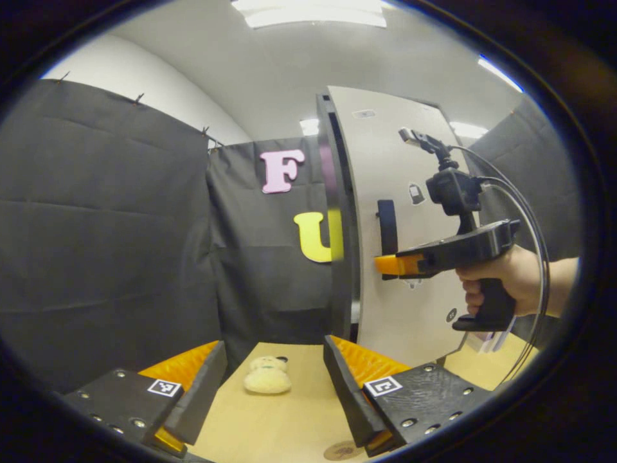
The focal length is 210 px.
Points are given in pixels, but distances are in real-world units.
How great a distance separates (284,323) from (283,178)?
1.002 m

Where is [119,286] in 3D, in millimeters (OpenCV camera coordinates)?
(-700, 242, 504)

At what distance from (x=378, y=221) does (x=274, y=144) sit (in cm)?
120.4

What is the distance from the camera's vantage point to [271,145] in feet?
4.362

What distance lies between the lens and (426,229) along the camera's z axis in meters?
0.409

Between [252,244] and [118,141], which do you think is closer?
[118,141]

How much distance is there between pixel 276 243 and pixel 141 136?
3.292 ft

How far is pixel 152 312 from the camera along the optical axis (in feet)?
2.040

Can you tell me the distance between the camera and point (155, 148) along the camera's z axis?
760 millimetres

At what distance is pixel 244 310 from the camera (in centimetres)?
103.8

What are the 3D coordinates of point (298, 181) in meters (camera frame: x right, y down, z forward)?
(-0.056, -0.366, 1.282)

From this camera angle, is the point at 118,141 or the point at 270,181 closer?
the point at 118,141

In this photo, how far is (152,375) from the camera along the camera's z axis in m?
0.061

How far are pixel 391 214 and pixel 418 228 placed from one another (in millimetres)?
89

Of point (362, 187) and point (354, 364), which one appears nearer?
point (354, 364)

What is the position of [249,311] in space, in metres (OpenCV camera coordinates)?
(-0.317, 0.513, 1.037)

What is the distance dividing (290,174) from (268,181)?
0.149 m

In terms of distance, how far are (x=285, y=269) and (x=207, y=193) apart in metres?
0.731

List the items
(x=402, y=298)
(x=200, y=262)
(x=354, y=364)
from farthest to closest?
(x=200, y=262), (x=402, y=298), (x=354, y=364)

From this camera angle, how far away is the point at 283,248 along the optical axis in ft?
3.627

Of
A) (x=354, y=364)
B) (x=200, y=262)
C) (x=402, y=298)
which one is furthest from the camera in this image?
(x=200, y=262)

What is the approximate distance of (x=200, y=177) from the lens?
1.130m

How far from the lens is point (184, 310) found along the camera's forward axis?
2.609ft
